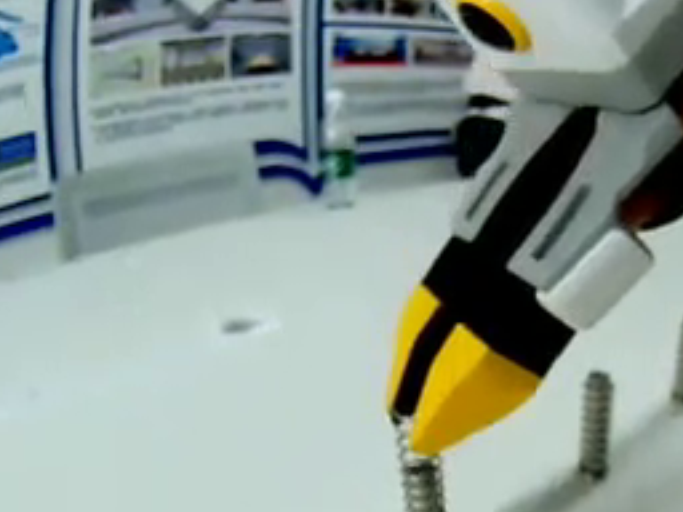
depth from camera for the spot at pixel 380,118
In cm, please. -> 250cm
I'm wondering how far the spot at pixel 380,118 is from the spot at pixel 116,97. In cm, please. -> 117cm
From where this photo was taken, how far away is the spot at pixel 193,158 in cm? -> 108cm
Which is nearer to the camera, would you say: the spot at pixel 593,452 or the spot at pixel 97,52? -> the spot at pixel 593,452
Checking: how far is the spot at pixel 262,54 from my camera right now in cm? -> 219cm
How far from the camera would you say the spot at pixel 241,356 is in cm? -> 46cm
